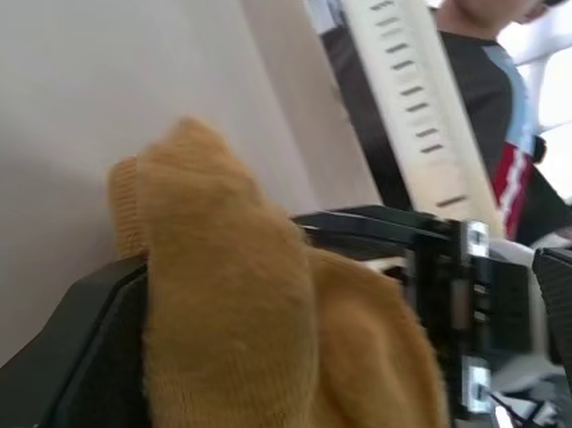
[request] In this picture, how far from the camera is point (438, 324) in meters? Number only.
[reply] 0.202
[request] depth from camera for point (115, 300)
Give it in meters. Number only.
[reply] 0.077
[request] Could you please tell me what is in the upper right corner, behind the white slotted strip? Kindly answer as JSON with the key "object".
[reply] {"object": "person in a dark top"}
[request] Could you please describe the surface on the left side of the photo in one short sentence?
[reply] It is a smooth, plain, pale grey surface.
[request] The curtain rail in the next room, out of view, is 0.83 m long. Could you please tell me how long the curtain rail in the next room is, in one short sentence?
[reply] The curtain rail in the next room is 0.83 m long.
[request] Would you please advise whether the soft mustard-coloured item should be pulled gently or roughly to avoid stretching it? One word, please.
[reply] Gently
